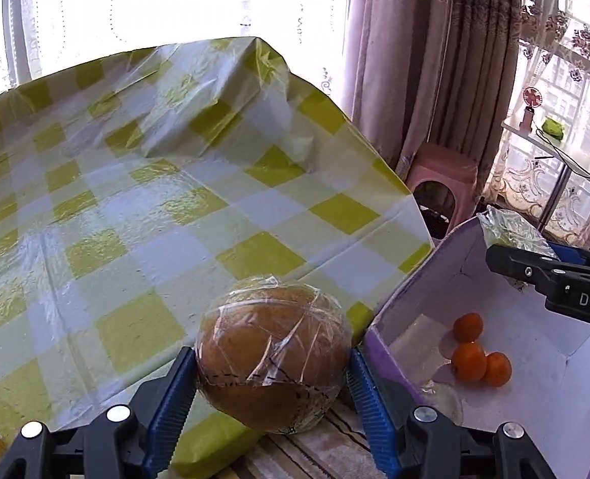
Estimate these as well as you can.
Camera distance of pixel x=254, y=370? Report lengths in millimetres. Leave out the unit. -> 92
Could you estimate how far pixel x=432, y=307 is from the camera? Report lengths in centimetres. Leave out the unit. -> 37.2
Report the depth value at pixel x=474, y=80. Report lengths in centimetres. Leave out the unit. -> 115.3
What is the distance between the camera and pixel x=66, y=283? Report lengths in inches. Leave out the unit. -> 8.5
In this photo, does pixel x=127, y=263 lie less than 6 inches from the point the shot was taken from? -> No
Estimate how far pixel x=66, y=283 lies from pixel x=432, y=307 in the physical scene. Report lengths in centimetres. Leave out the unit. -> 41.1
